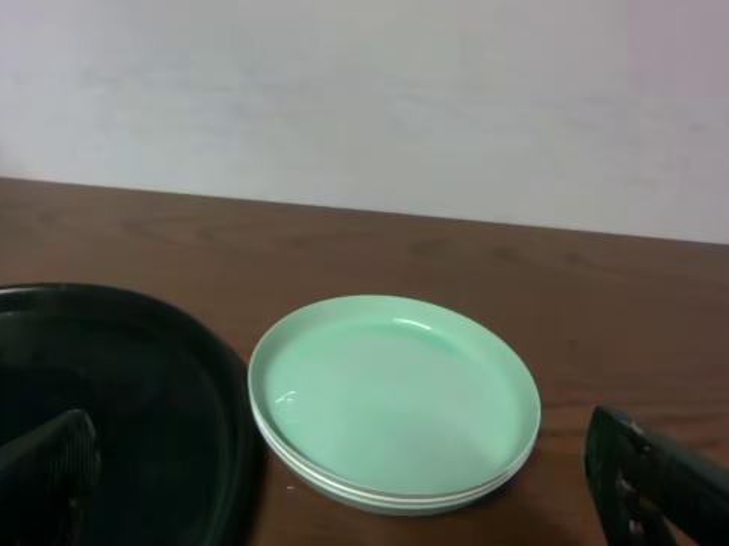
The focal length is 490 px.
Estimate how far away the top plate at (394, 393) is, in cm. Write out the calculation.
Real size ~ 18.3 cm
Edge pixels: (249, 371), (538, 419)
Apparent size = sqrt((538 - 249)**2 + (419 - 371)**2) = 293 px
Depth = focal length * real size / apparent size = 490 * 18.3 / 293 = 30.6 cm
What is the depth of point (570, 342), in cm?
40.3
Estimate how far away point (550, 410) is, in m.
0.336
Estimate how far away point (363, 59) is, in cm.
53.4
